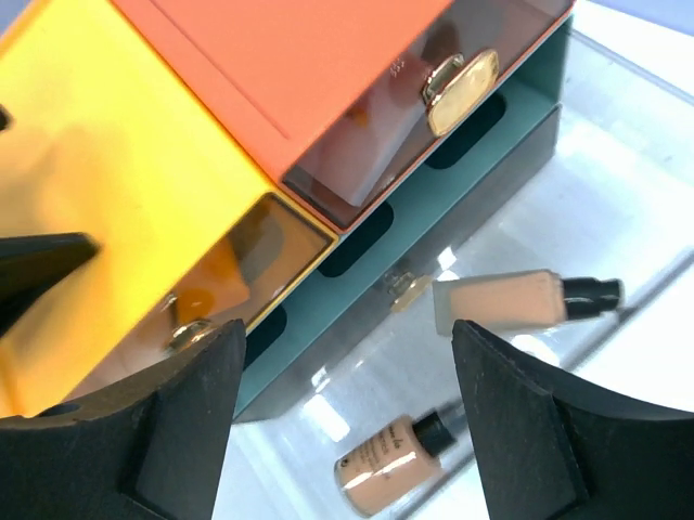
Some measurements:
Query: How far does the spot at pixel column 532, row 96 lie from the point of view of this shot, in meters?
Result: 0.284 meters
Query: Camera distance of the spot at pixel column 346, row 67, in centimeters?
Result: 16.6 centimeters
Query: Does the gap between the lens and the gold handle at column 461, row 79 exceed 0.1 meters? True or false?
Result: true
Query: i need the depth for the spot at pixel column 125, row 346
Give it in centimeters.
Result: 17.5 centimeters
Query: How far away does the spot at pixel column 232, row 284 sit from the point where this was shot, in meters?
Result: 0.193 meters
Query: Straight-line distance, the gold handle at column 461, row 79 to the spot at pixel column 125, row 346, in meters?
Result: 0.175 meters
